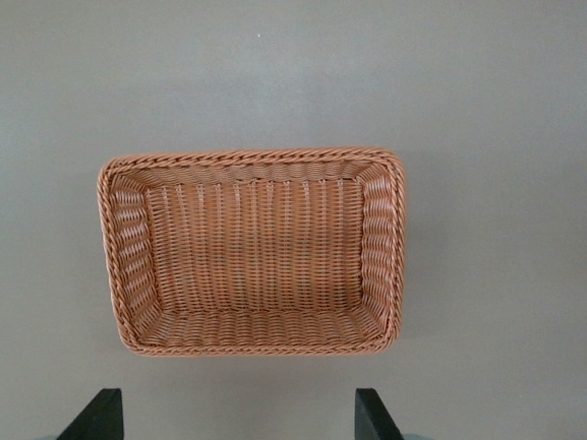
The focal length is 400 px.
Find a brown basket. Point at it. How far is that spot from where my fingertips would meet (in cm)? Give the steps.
Where the fingertips would meet: at (239, 397), depth ≈ 16.4 cm
Brown basket: at (242, 251), depth ≈ 51.3 cm
Forward = object depth - fingertip depth = 51.3 - 16.4 = 34.9 cm
Right of the fingertips ≈ -1.8 cm
Down from the fingertips ≈ -5.8 cm
Distance = √(forward² + right² + down²) = √(34.9² + (-1.8)² + (-5.8)²) = 35.4 cm
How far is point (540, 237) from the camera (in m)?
0.501
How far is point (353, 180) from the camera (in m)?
0.487
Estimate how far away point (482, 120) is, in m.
0.473
